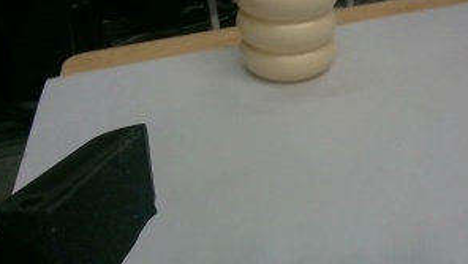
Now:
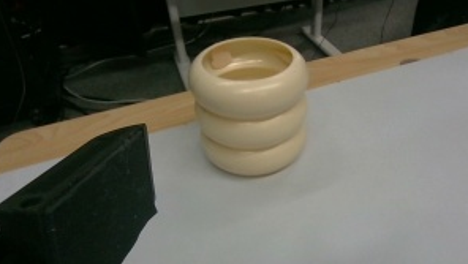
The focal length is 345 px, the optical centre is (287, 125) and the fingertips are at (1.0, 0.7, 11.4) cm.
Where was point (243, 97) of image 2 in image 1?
out of view
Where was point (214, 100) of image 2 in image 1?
[255, 1]
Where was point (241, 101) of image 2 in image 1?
[278, 3]
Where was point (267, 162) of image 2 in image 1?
[299, 68]
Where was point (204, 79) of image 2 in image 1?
out of view
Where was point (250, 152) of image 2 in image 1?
[284, 56]
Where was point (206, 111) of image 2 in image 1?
[247, 16]
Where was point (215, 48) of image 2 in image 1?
out of view
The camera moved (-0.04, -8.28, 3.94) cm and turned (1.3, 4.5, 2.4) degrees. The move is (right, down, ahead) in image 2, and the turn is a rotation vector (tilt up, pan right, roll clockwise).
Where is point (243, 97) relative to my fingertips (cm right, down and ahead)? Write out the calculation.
Same point in image 1: out of view, so can't triangulate
Depth by eye: about 26.5 cm
Right of the camera = (x - centre x) * depth / focal length = (243 - 287) * 26.5 / 345 = -3.4 cm
Down from the camera = (y - centre y) * depth / focal length = (97 - 125) * 26.5 / 345 = -2.2 cm
Offset = (right, down, depth) - fingertips = (-3.4, -2.2, 26.5) - (1.0, 0.7, 11.4) = (-4.4, -2.9, 15.1) cm
Is that point where the fingertips would close? no
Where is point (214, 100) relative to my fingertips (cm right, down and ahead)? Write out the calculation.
Same point in image 1: (255, 1)
Lens distortion: small
Corrected for the turn = (255, 1) rotated by (-1.3, -4.5, -2.4) degrees = (223, 10)
Parallax in y = 10 - 100 = -90 px
Pixels from centre = 10 - 125 = -115 px
Depth = (focal length * move down - pixels from centre * move ahead) / parallax = (345 * (-8.28) - (-115) * 3.94) / (-90) = (-2856.6 - (-453.1)) / (-90) = -2403.5 / (-90) = 26.7 cm
Right of the camera = (x - centre x) * depth / focal length = (214 - 287) * 26.7 / 345 = -5.6 cm
Down from the camera = (y - centre y) * depth / focal length = (100 - 125) * 26.7 / 345 = -1.9 cm
Offset = (right, down, depth) - fingertips = (-5.6, -1.9, 26.7) - (1.0, 0.7, 11.4) = (-6.6, -2.6, 15.3) cm
Is that point where the fingertips would close? no
